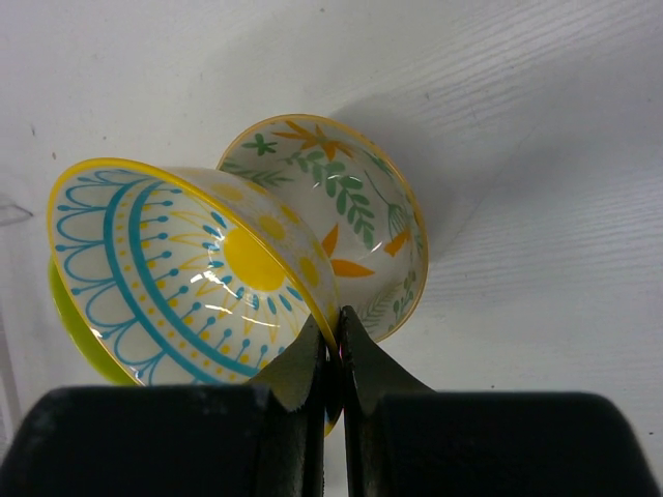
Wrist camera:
Q1. How far away does the surface at (x=411, y=98) sit from the point where this was shot? Give it in inches. Roughly is fine. Number only.
A1. 8

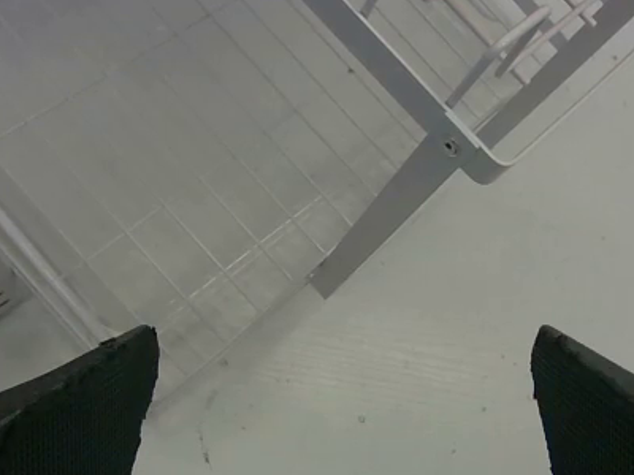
Q2. How far away does the surface at (x=330, y=89) sit from the point where this was shot? Give it in inches. Roughly is fine. Number only.
A2. 18

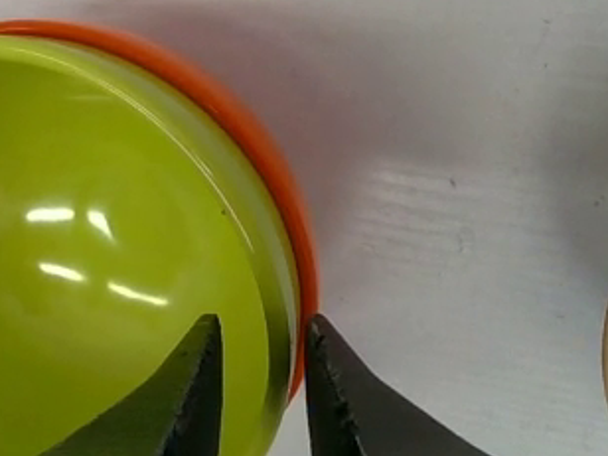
Q3. How far away does the surface at (x=310, y=168) sit from the point where this was shot? Give it in inches. Roughly is fine. Number only.
A3. 8

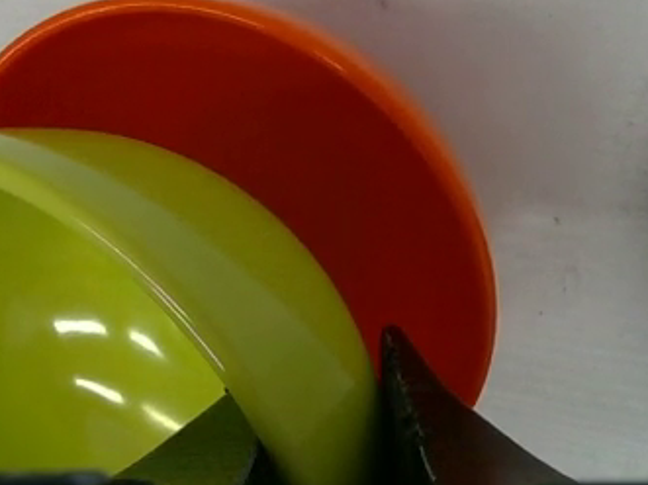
Q4. How far away does the surface at (x=185, y=225) sit from the point where this was shot? Give it in inches. Roughly is fine. Number only.
A4. 4

